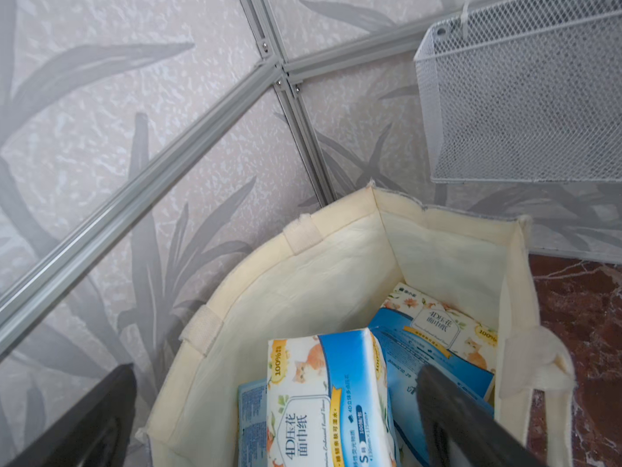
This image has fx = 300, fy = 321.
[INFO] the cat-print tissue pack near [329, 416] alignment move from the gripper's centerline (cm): right: 4, down: 13
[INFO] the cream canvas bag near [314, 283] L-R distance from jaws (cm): right: 5
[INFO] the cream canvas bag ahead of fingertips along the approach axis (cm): 24
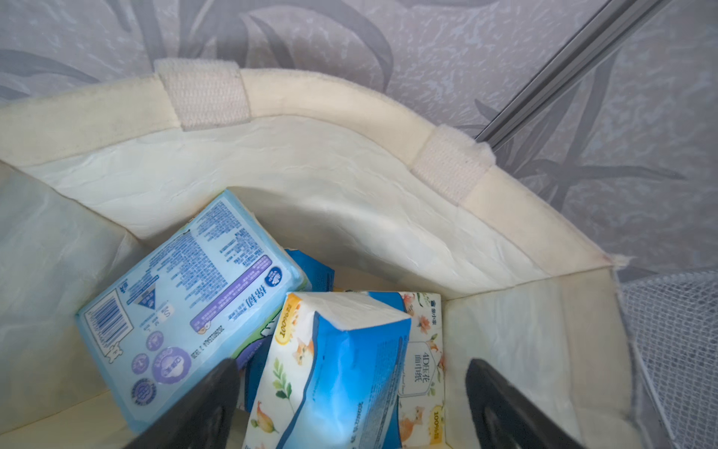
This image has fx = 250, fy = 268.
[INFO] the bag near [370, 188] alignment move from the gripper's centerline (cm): right: 1, up: 2
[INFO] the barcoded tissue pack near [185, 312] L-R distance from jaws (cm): left: 11
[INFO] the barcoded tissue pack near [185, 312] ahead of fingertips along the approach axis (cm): 7
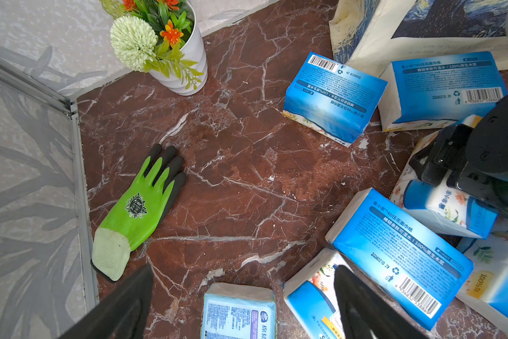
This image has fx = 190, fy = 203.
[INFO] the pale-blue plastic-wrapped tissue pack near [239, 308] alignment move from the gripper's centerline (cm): left: 1, down: 18
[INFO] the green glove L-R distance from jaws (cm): left: 21
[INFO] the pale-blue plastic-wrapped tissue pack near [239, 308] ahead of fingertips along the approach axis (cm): 9
